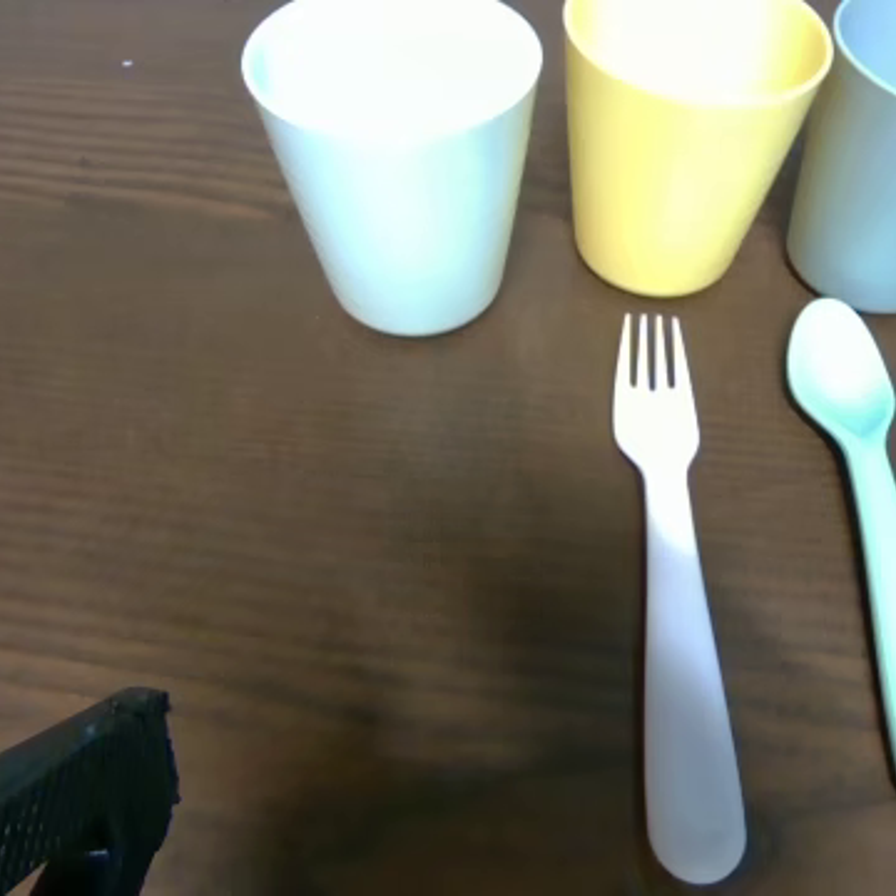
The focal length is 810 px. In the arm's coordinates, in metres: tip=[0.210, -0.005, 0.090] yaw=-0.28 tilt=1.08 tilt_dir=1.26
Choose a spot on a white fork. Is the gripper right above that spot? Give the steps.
White fork: pixel (688, 750)
Spot straight below the gripper: (513, 872)
Gap right in the picture ≈ 0.041 m
Gap up in the picture ≈ 0.026 m
Picture right, in the arm's axes = (cos(yaw), sin(yaw)) = (cos(-0.28), sin(-0.28)) = (0.961, -0.276)
Picture up, in the arm's axes = (-sin(yaw), cos(yaw)) = (0.276, 0.961)
Move = gap right × picture right + gap up × picture up = 0.041 × (0.961, -0.276) + 0.026 × (0.276, 0.961) = (0.047, 0.014) m
Target = tip + move = (0.210, -0.005) + (0.047, 0.014) = (0.257, 0.009) m
Length of the move = √(0.047² + 0.014²) = 0.049 m
Lined up (within 0.02 m)? 0.049 ≥ 0.02, so no
